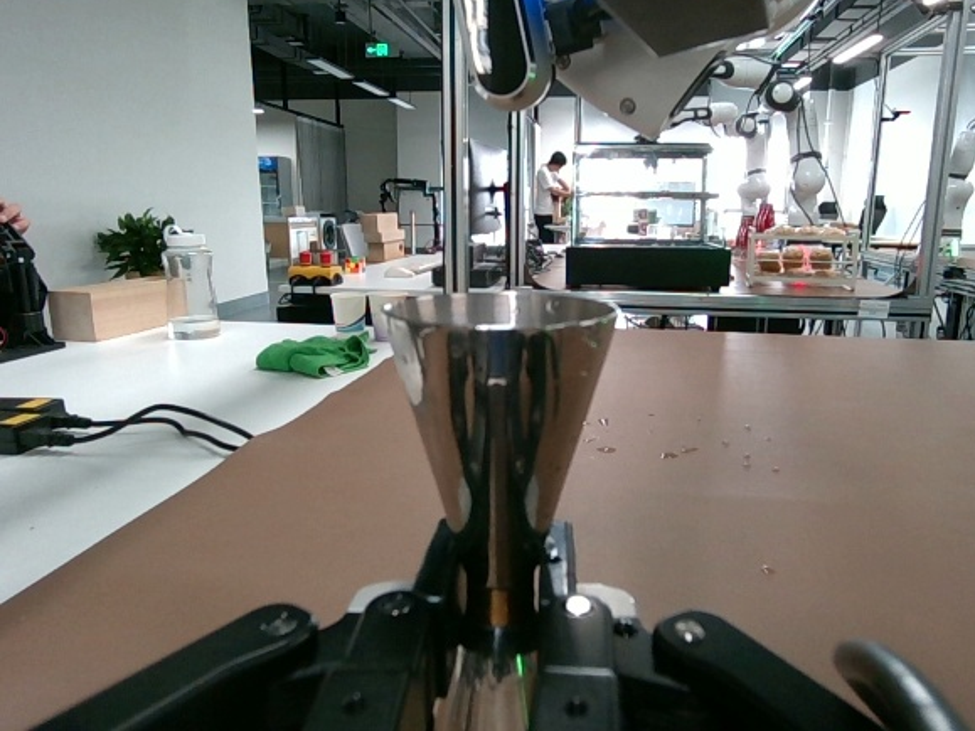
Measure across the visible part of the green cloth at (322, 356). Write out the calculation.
Physical size ≈ 16.9 cm
Edges: (256, 361), (369, 353)
Apparent size = √((369 − 256)² + (361 − 353)²) = 113 px
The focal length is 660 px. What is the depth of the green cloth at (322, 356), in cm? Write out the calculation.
Distance from the camera = focal length × physical size ÷ apparent size = 660 × 16.9 ÷ 113 = 98.7 cm
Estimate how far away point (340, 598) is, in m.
0.405
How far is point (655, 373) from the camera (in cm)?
97.2
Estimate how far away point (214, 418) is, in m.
0.731
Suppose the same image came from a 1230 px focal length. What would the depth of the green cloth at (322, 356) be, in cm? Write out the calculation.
Distance from the camera = focal length × physical size ÷ apparent size = 1230 × 16.9 ÷ 113 = 184.0 cm
